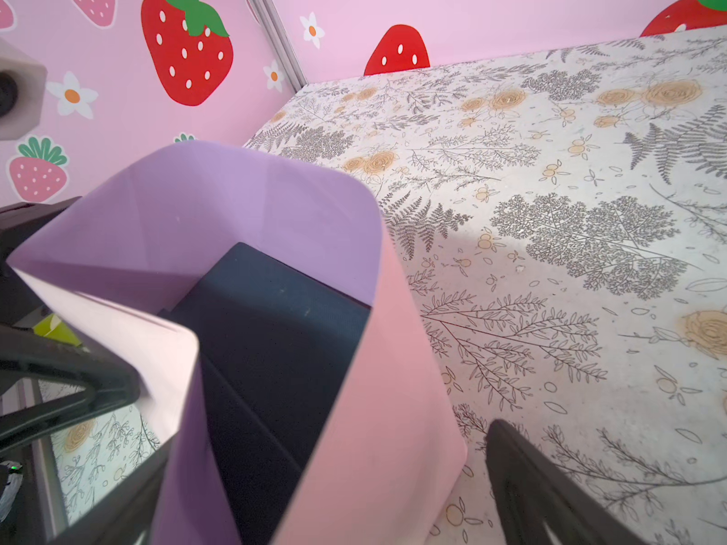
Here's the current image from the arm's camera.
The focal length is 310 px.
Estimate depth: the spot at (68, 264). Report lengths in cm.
12.4 cm.

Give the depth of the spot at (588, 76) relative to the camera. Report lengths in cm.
36.0 cm.

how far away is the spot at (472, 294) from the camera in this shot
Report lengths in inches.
9.9 in.

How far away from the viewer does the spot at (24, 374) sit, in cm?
9.6 cm.

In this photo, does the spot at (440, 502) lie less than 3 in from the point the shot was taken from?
No.

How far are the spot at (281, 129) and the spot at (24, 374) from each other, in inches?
23.4 in.

